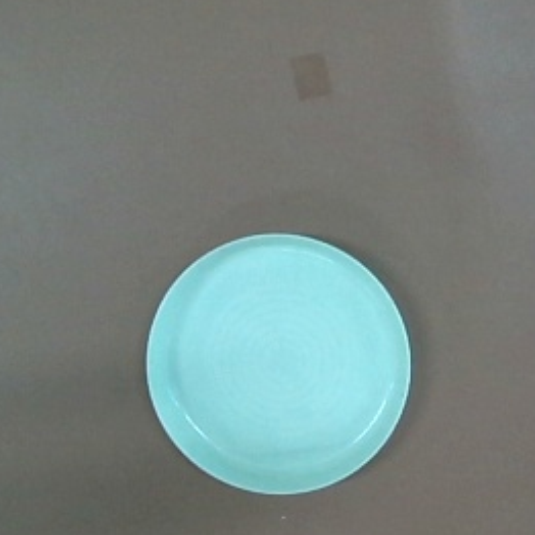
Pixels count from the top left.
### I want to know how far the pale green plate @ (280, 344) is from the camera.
56.6cm

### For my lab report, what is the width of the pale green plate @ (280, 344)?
18.5cm

